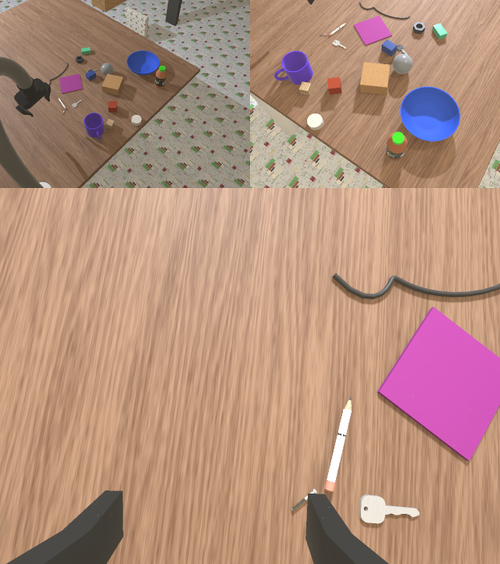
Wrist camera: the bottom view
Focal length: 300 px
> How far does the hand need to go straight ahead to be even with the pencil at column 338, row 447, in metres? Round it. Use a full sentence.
Along where the gripper points, the separation between its tips and the pencil at column 338, row 447 is 0.13 metres.
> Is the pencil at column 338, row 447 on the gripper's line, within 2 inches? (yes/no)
no
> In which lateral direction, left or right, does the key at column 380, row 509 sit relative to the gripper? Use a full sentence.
For alignment with the key at column 380, row 509, the direction of travel is right.
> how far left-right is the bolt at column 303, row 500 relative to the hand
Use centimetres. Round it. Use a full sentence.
Measured sideways from the fingers, the position of the bolt at column 303, row 500 is 7 centimetres right.
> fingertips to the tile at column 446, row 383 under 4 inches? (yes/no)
no
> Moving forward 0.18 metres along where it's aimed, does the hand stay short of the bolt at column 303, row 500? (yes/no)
no
